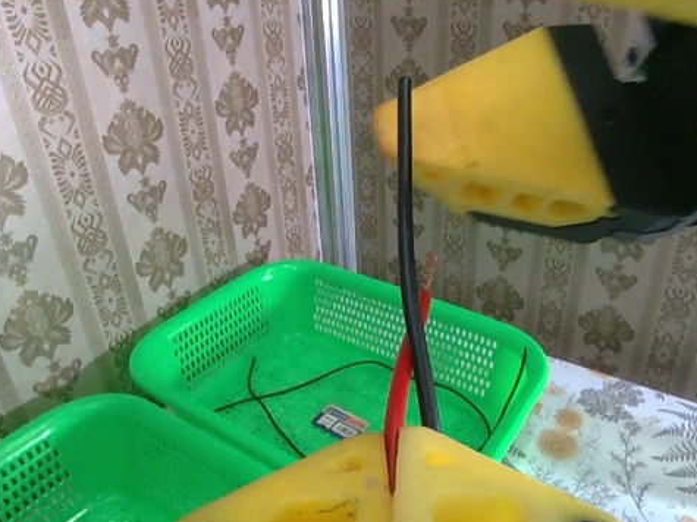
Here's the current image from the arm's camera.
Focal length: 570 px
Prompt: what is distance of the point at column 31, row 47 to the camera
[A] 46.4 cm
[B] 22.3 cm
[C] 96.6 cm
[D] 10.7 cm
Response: A

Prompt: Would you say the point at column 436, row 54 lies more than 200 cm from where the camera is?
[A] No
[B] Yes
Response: A

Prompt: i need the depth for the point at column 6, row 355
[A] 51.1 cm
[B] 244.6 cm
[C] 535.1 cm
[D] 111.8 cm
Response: A

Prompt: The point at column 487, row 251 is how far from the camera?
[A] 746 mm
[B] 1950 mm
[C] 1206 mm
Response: A

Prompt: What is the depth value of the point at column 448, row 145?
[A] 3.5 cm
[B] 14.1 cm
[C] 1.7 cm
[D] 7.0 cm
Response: B

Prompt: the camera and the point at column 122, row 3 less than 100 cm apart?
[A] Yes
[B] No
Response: A

